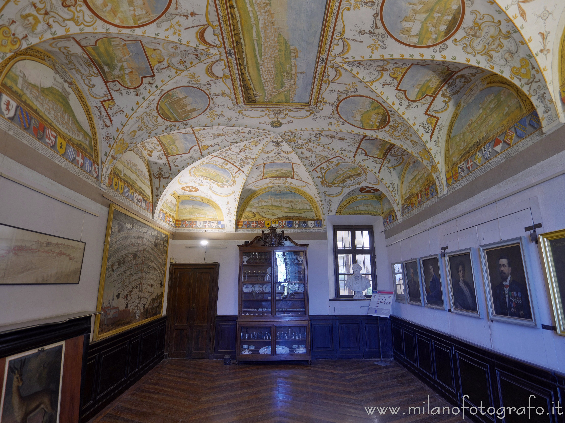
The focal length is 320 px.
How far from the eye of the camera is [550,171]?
139 inches

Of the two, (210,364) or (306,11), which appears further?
(210,364)

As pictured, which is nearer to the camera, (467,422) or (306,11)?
(306,11)

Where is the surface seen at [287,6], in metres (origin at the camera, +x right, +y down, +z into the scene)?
(0.07, -2.57, 4.00)

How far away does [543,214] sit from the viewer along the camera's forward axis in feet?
12.0

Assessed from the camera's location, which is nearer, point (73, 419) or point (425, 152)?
point (73, 419)

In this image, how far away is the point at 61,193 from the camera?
14.9 feet

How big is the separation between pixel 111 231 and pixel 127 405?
312 centimetres

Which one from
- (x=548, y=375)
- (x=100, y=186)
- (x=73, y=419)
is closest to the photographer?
(x=548, y=375)

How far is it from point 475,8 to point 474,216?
114 inches

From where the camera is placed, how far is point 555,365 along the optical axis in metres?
3.48

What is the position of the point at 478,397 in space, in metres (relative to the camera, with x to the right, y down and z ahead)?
(2.95, 2.80, 4.79)

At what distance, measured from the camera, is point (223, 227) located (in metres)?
10.1

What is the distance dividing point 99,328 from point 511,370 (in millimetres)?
6242

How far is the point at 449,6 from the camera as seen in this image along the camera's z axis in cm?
378

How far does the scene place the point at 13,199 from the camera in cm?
371

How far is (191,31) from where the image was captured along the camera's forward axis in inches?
169

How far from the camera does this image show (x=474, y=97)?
16.5ft

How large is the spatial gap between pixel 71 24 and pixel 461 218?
6266mm

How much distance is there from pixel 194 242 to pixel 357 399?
628 centimetres

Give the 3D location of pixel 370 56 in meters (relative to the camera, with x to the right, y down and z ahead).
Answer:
(1.29, -2.26, 4.66)

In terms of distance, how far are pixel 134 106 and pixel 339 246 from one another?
7.25 m

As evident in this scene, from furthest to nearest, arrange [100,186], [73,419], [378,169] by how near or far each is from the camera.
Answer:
[378,169], [100,186], [73,419]
